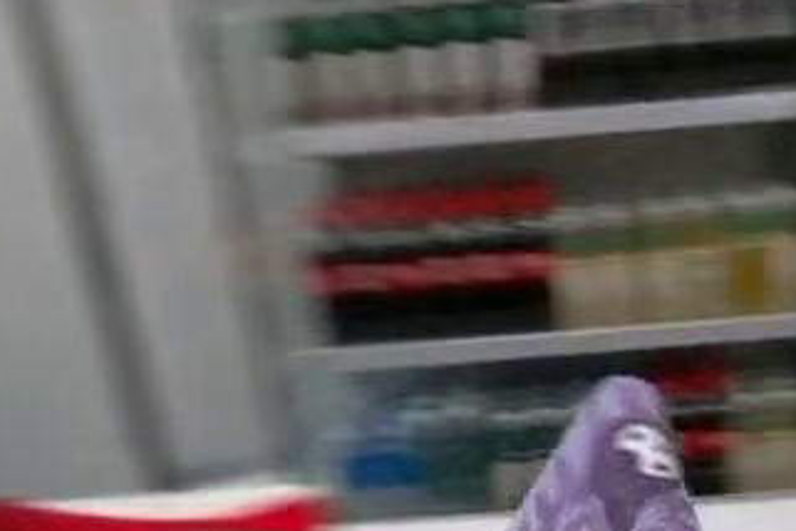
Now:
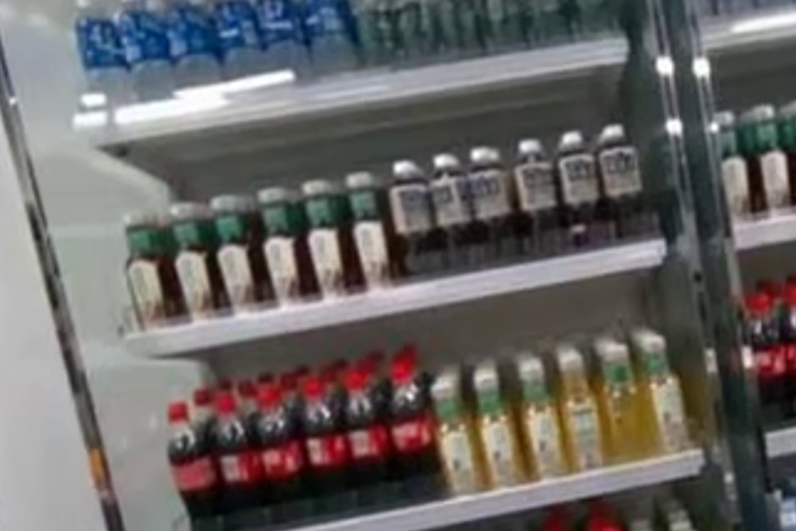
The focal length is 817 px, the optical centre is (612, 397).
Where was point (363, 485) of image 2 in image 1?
[486, 307]
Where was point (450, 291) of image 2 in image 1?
[586, 122]
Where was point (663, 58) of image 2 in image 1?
out of view
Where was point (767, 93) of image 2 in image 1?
out of view
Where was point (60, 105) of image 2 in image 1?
out of view
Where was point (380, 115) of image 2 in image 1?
out of view
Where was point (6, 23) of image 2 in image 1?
out of view
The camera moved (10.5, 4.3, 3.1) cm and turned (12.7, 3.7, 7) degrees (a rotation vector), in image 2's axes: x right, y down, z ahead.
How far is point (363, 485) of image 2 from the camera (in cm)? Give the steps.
Same point in image 1: (486, 307)
Lens distortion: small
With the camera's turn undone = (486, 307) rotated by (-12.7, -3.7, -7) degrees = (432, 508)
Disparity in x = 432 − 363 = 69 px
Pixels from centre = 432 − 612 = -180 px
Depth = (focal length × move right − pixels from centre × move ahead) ÷ disparity = (817 × 10.5 − (-180) × 3.1) ÷ 69 = (8578.5 − (-558)) ÷ 69 = 9136.5 ÷ 69 = 132.4 cm
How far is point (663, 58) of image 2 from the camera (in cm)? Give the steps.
Same point in image 1: out of view, so can't triangulate
Depth ≈ 126.2 cm
